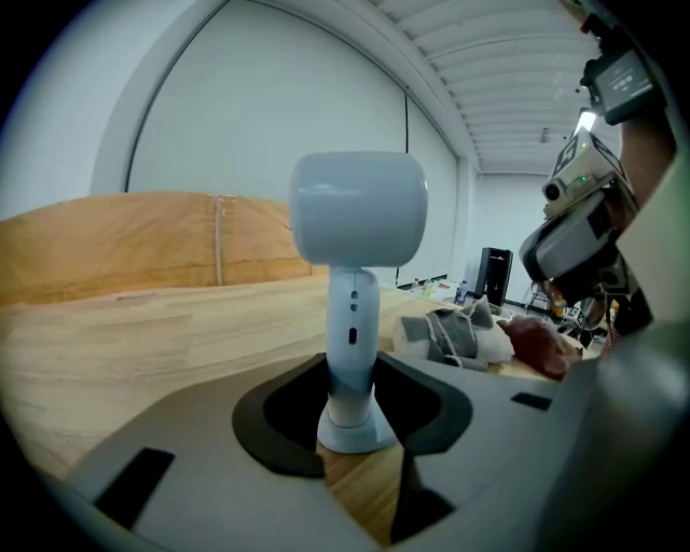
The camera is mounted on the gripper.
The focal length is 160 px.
What distance is the surface at (396, 215) from the camera at?
A) 4.4 centimeters
B) 9.2 centimeters
C) 6.4 centimeters
Answer: C) 6.4 centimeters
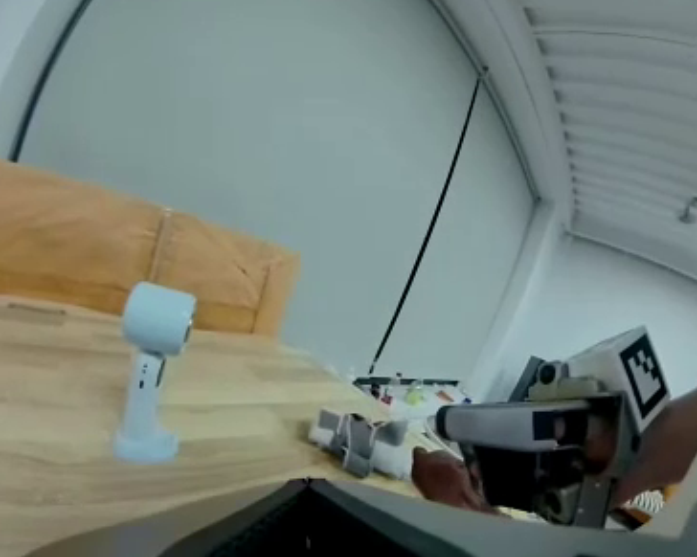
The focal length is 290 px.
What distance is the surface at (337, 351) from the camera at?
A) 142.1 centimeters
B) 260.2 centimeters
C) 476.3 centimeters
D) 77.6 centimeters
Answer: A) 142.1 centimeters
